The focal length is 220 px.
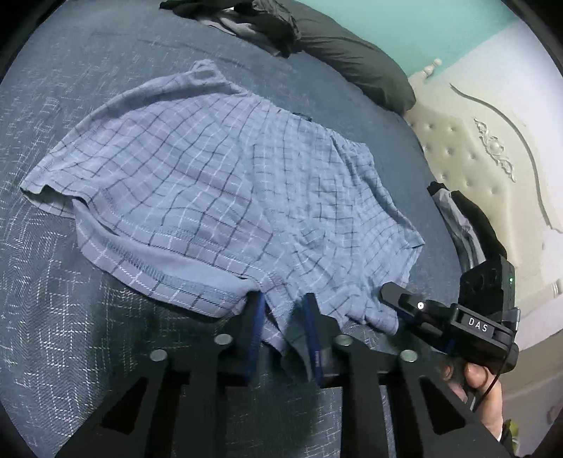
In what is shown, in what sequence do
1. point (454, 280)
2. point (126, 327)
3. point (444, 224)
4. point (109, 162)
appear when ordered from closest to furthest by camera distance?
point (126, 327) < point (109, 162) < point (454, 280) < point (444, 224)

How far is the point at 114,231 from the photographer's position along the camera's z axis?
8.9 cm

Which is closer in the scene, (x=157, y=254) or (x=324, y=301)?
(x=157, y=254)

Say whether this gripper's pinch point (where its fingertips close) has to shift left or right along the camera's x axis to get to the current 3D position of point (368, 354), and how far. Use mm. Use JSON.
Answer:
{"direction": "right", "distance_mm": 32}

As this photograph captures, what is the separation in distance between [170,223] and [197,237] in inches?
0.73

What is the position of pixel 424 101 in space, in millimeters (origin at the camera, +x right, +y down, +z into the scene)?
(834, -814, 876)

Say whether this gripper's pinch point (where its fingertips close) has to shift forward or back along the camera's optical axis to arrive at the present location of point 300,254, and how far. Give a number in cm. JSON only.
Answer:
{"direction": "forward", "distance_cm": 3.1}

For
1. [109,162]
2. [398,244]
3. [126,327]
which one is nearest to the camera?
[126,327]

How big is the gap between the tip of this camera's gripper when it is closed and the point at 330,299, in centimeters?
4.4

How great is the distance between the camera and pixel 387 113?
0.87 metres

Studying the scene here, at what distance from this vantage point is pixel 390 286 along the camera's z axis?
0.18 m

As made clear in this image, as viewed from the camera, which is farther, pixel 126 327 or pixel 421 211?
pixel 421 211

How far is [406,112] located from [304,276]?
1361 millimetres

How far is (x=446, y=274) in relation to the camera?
0.39 m

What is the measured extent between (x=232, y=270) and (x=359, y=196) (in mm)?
207

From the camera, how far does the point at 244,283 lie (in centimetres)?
11.5

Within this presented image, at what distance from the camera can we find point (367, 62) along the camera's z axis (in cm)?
67.7

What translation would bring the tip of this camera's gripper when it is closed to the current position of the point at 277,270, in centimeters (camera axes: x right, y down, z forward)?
(-0.3, -1.6, 0.4)

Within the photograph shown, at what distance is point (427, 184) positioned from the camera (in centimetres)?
67.9

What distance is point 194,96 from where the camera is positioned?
157 mm

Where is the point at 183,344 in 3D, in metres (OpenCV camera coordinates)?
(-0.051, 0.054, 0.094)

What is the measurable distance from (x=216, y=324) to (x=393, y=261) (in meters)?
0.23

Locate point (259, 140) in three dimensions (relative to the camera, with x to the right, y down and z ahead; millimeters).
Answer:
(-21, -90, 182)

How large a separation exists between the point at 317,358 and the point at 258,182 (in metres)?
0.13

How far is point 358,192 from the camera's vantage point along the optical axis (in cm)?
26.8

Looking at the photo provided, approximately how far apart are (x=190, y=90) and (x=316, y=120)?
215mm

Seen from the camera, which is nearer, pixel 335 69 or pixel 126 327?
pixel 126 327
